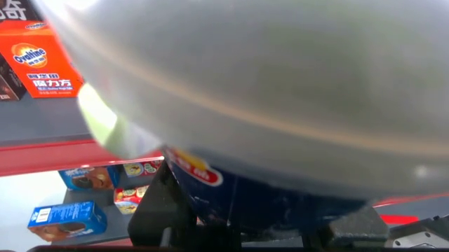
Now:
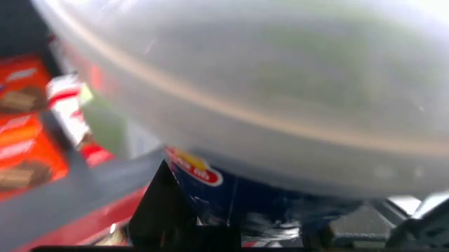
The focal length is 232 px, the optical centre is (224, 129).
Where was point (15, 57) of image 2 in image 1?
out of view
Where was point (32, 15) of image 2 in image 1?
out of view
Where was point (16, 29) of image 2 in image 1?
out of view
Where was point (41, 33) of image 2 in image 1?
out of view
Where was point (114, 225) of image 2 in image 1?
hidden
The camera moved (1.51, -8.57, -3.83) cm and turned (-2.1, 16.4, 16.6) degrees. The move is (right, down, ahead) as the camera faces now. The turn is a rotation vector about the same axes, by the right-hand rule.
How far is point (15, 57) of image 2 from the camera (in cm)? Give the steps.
In image 1: out of view, so can't triangulate
Estimated depth ≈ 38.9 cm
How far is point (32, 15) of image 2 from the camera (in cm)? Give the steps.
In image 1: out of view, so can't triangulate
Estimated depth ≈ 37.8 cm
